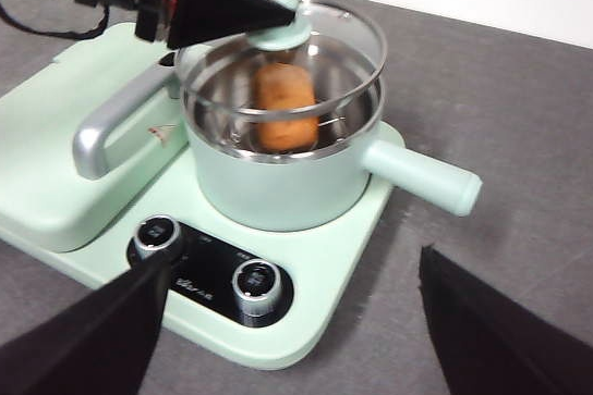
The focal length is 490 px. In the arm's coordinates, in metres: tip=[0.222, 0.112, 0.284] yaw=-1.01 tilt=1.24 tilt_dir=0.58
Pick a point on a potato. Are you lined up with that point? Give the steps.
Potato: at (283, 103)
Spot straight below the gripper: below the picture
Error right in the picture ≈ -0.013 m
Error up in the picture ≈ 0.228 m
Picture right, in the arm's axes = (cos(yaw), sin(yaw)) = (cos(-1.01), sin(-1.01)) = (0.532, -0.847)
Picture up, in the arm's axes = (-sin(yaw), cos(yaw)) = (0.847, 0.532)
Move = error right * picture right + error up * picture up = -0.013 * (0.532, -0.847) + 0.228 * (0.847, 0.532) = (0.186, 0.132) m
New position = tip + move = (0.222, 0.112) + (0.186, 0.132) = (0.408, 0.244) m
Distance to move = sqrt(0.186^2 + 0.132^2) = 0.228 m
Lined up (within 0.02 m)? 0.228 >= 0.02, so no
